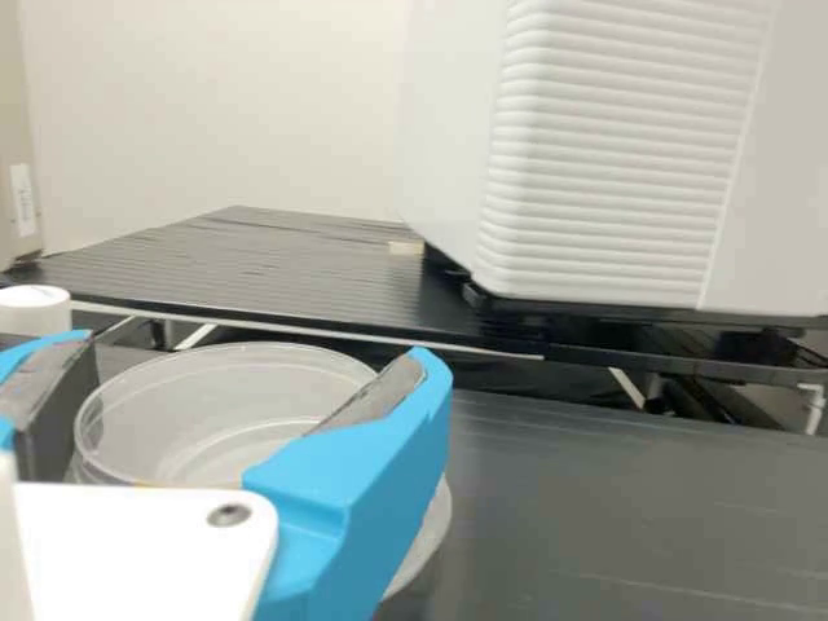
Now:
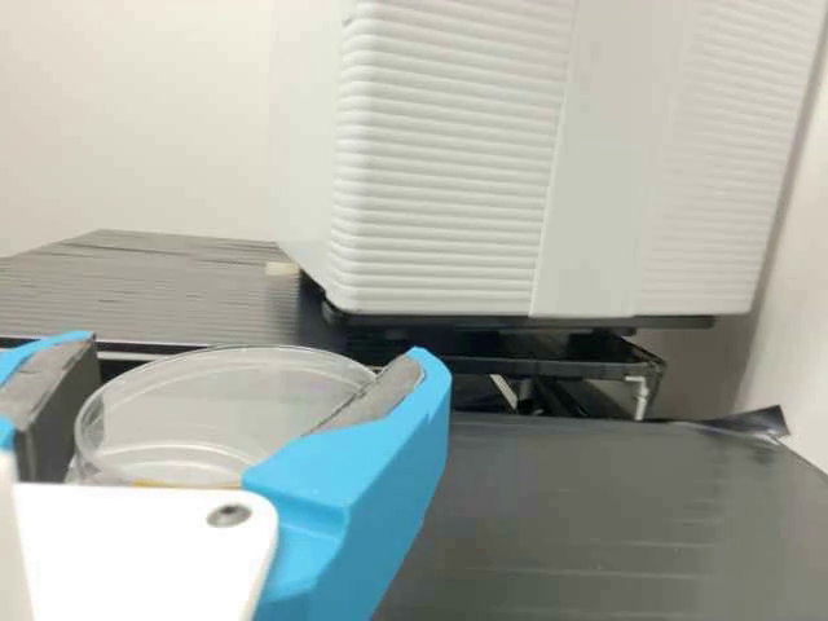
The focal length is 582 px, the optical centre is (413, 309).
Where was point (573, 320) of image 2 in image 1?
[745, 316]
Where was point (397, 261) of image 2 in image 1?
[556, 244]
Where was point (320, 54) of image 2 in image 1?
[479, 23]
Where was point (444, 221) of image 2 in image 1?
[611, 202]
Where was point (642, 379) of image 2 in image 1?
[819, 388]
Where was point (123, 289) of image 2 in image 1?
[262, 262]
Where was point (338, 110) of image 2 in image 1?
[502, 81]
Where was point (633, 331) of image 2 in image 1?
[801, 333]
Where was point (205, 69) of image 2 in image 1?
[334, 48]
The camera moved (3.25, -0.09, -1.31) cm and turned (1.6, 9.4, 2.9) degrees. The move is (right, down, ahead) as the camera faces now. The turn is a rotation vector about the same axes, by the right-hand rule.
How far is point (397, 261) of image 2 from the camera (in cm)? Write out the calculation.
Same point in image 1: (556, 244)
Lens distortion: small
Corrected for the turn = (556, 244) rotated by (-1.6, -9.4, -2.9) degrees = (455, 257)
Disparity in x = 455 - 397 = 58 px
Pixels from centre = 455 - 413 = 42 px
Depth = (focal length * move right - pixels from centre * move ahead) / disparity = (582 * 3.25 - 42 * (-1.31)) / 58 = (1891.5 - (-55.02)) / 58 = 1946.52 / 58 = 33.6 cm
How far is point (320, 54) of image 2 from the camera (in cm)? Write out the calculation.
Same point in image 1: (479, 23)
Lens distortion: small
Corrected for the turn = (479, 23) rotated by (-1.6, -9.4, -2.9) degrees = (369, 43)
Disparity in x = 369 - 320 = 49 px
Pixels from centre = 369 - 413 = -44 px
Depth = (focal length * move right - pixels from centre * move ahead) / disparity = (582 * 3.25 - (-44) * (-1.31)) / 49 = (1891.5 - 57.64) / 49 = 1833.86 / 49 = 37.4 cm
